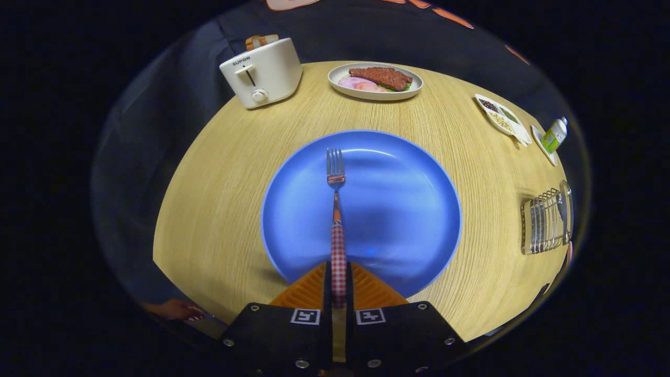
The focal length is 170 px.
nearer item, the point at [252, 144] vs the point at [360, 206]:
point at [360, 206]
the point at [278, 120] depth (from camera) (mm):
265
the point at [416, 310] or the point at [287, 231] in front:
point at [416, 310]
